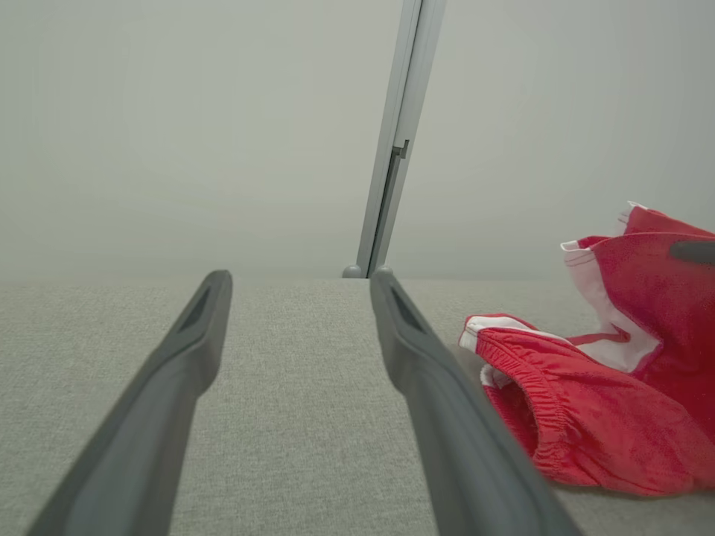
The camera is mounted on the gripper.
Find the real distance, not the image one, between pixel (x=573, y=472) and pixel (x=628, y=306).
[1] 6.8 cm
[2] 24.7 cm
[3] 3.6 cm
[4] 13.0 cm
[4]
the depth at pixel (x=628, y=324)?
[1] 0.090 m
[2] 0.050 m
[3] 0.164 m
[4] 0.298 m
[4]
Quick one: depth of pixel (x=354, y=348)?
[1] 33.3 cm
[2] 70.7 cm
[1]
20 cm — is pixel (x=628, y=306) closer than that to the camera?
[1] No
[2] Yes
[1]
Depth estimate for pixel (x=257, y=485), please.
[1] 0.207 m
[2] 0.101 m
[1]
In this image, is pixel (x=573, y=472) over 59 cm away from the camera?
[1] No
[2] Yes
[1]
